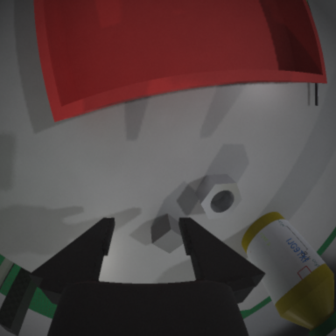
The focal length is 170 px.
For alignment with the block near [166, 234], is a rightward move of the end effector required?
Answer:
Yes
